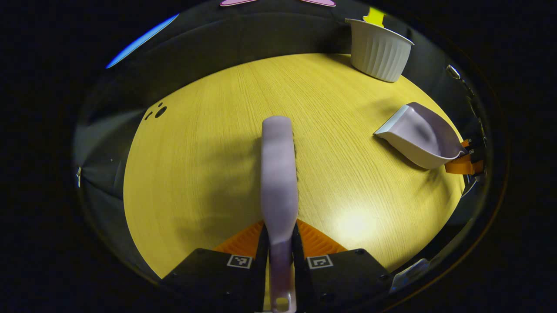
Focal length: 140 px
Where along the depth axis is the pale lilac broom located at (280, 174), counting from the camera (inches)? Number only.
4.7

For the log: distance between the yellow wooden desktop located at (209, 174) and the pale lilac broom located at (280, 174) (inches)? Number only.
4.9

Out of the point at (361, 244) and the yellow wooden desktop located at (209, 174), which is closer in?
point at (361, 244)

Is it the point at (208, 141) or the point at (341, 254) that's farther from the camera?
point at (208, 141)

